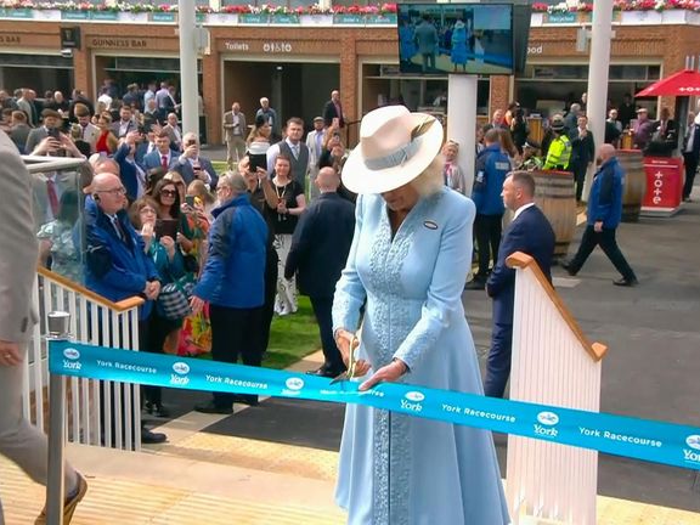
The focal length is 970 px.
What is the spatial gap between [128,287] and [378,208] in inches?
116

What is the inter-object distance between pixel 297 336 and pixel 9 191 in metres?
6.09

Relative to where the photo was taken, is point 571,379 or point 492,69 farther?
point 492,69

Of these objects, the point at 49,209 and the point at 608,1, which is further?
the point at 608,1

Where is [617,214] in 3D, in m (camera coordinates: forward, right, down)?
(11.71, 3.24, -0.58)

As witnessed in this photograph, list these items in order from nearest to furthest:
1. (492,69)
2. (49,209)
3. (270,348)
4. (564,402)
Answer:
(564,402) → (49,209) → (270,348) → (492,69)

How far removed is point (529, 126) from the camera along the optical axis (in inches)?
919

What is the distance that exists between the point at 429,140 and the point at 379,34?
84.2 feet

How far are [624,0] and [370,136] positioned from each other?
54.2 feet

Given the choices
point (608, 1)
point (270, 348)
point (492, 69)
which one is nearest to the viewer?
point (270, 348)

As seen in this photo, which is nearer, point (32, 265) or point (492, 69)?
point (32, 265)

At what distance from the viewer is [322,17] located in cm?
2617

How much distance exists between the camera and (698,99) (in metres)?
18.4

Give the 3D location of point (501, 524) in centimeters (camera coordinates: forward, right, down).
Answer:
(373, 58, 100)

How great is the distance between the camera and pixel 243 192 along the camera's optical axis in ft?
23.2

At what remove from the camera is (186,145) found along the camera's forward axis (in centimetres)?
1126

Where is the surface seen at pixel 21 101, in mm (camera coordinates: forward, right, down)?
(17441, -5846, -2864)

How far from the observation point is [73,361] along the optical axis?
3998 millimetres

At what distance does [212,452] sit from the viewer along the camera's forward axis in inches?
241

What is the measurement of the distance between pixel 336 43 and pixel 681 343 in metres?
21.7

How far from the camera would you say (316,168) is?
44.1 feet

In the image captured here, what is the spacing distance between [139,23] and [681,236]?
758 inches

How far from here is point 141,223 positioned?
23.9ft
